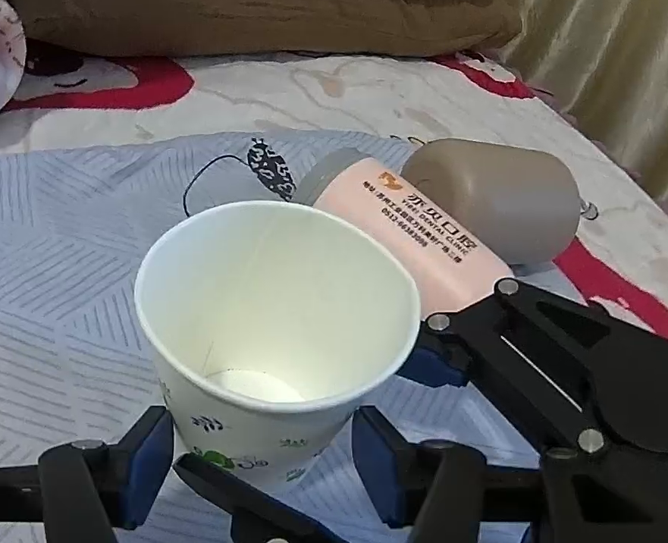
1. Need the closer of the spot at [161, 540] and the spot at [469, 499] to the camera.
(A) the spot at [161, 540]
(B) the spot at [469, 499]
(B)
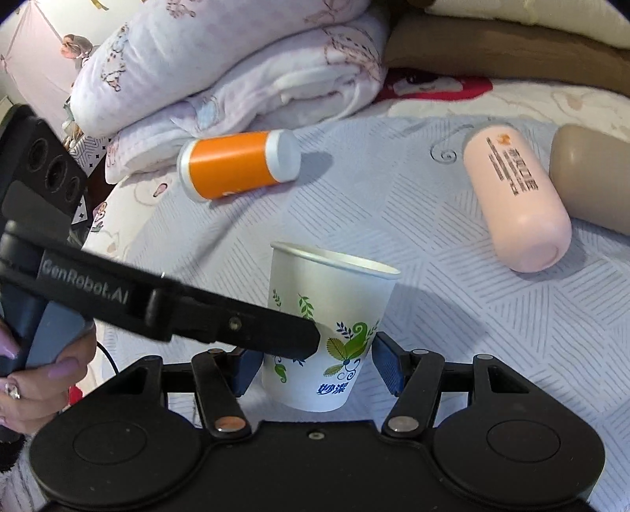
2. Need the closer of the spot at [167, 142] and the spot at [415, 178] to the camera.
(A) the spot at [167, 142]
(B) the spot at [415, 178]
(B)
